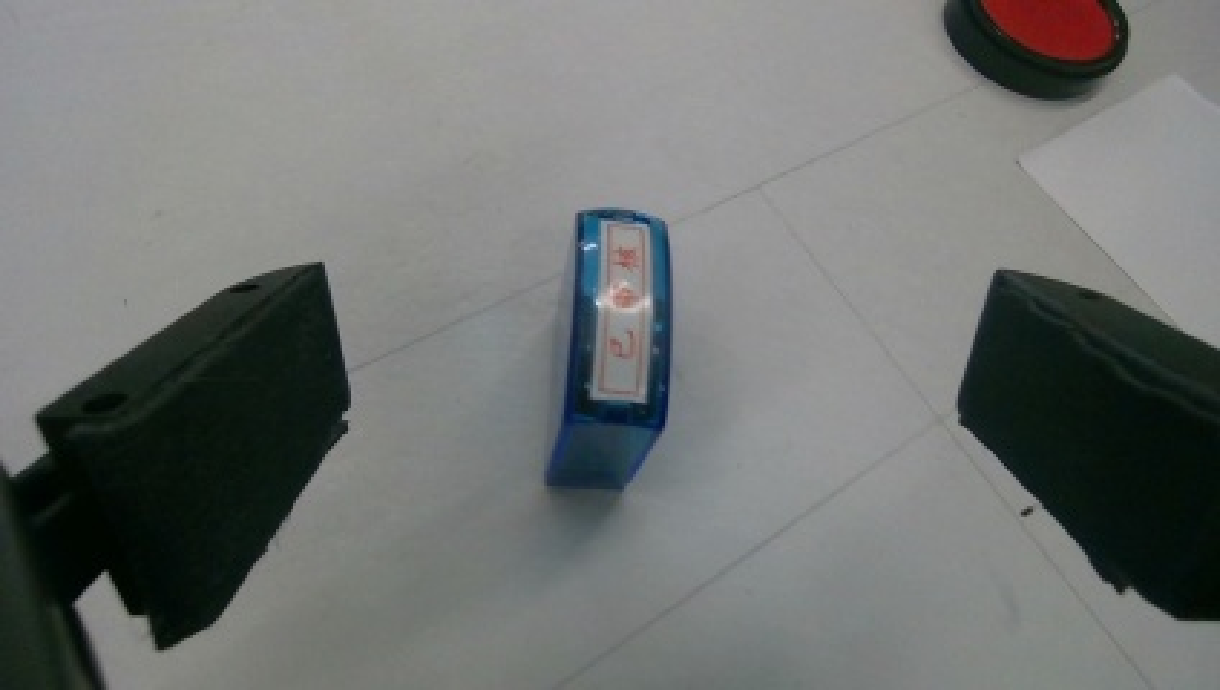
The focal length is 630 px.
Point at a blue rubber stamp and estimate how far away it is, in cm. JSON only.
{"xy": [617, 306], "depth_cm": 11.6}
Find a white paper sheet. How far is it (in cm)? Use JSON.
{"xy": [1129, 171], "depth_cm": 23.1}
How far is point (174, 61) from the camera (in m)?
0.195
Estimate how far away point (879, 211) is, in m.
0.208
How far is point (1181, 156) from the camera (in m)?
0.238
